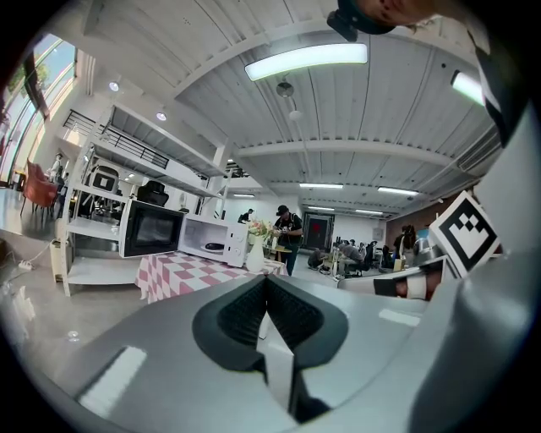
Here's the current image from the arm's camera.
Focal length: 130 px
Where along the depth axis is the surface at (277, 172), counting from the camera in inches? Round it. Reply in plain English.
Answer: Roughly 150 inches.
farther from camera: the dish at (215, 247) or the surface at (224, 126)? Reply in plain English.
Answer: The surface at (224, 126) is farther.
The surface at (238, 250) from the dish at (215, 247), distance in inches? Round it. Reply in plain English.
Answer: I'd say 6 inches.
The surface at (204, 232) — depth in inches? Round it. Reply in plain English.
Answer: Roughly 37 inches.
